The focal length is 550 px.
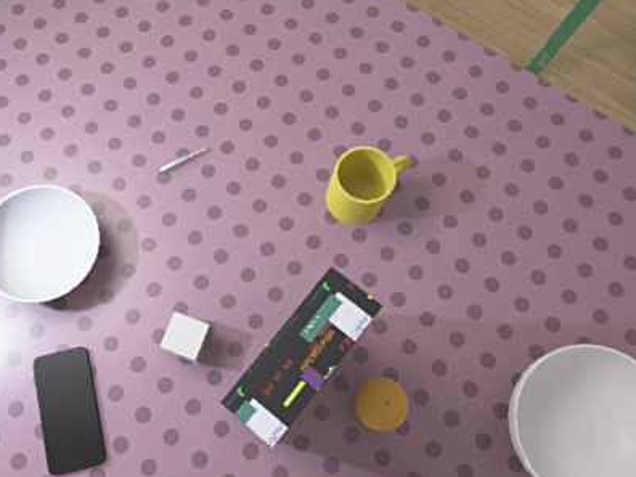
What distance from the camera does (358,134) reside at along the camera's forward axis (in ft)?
2.655

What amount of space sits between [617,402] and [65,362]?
0.679m

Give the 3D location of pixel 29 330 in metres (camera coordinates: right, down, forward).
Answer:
(-0.374, 0.118, 0.666)

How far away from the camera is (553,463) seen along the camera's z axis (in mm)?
694

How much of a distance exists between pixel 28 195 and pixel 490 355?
63.4cm

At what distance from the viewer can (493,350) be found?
2.412 ft

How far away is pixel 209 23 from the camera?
83.9 cm

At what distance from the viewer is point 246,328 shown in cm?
70.3

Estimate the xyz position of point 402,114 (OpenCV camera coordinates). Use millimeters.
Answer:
(116, -176, 827)

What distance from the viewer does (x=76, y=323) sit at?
67.7cm

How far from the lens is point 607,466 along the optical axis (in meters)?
0.695

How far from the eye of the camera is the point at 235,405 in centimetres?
46.3
